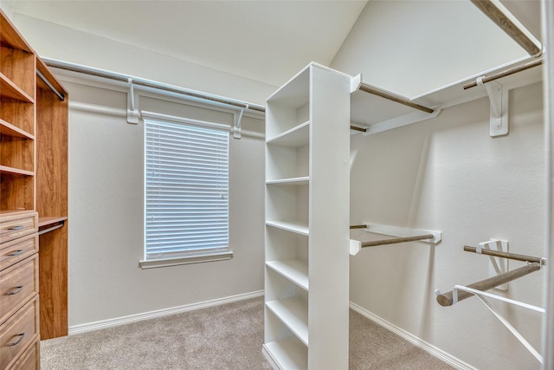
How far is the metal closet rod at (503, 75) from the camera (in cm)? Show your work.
Edges: (463, 86), (543, 61)
Real span ~ 40.5 cm
Apparent span = sqrt((543 - 463)**2 + (86 - 61)**2) = 84 px
Focal length ~ 240 px
Distance = focal length * real span / apparent span = 240 * 40.5 / 84 = 115.7 cm
